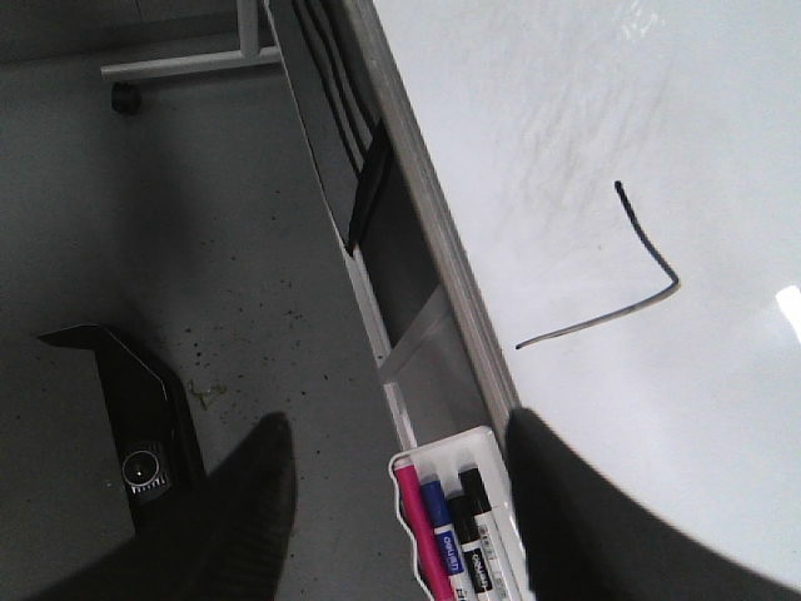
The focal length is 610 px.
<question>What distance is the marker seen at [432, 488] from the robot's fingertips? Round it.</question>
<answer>Roughly 0.35 meters.</answer>
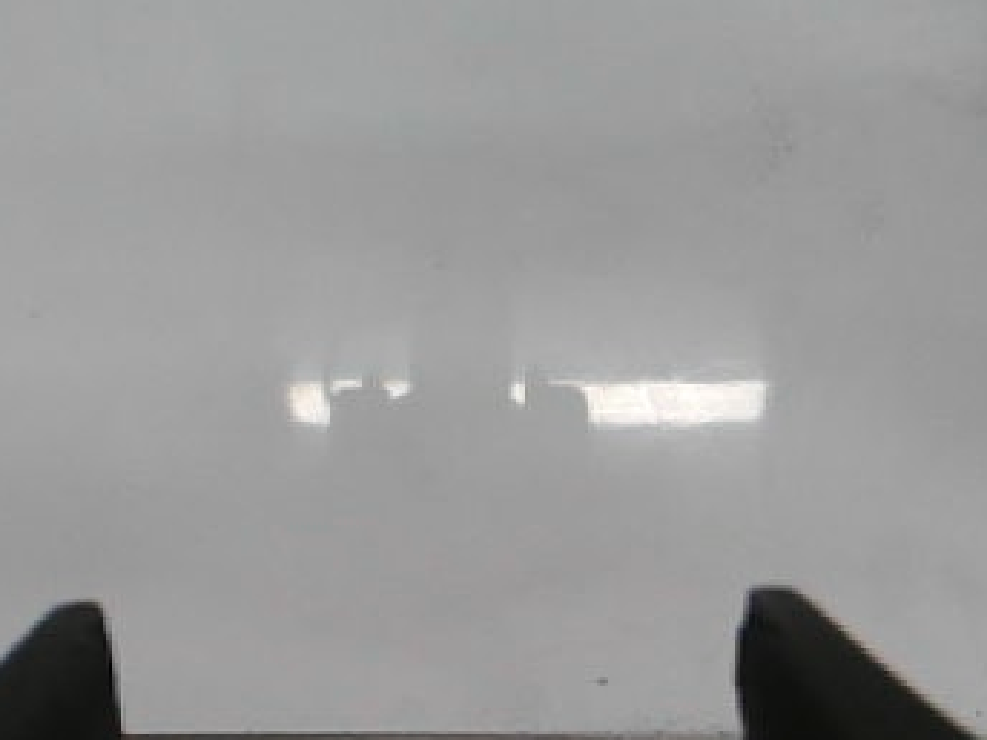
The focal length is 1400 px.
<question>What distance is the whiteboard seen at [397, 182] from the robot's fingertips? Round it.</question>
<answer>Roughly 0.20 meters.</answer>
